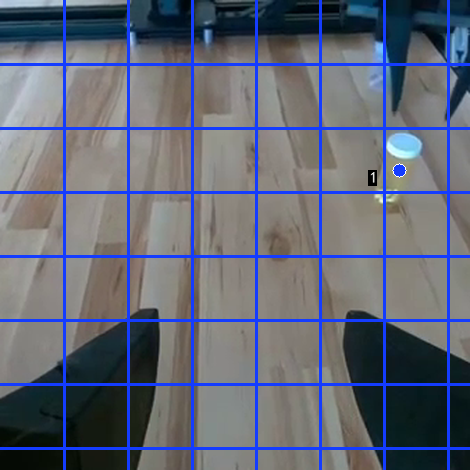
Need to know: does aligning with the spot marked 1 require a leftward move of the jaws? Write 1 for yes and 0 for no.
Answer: 0
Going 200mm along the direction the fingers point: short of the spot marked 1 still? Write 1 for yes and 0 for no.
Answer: 1
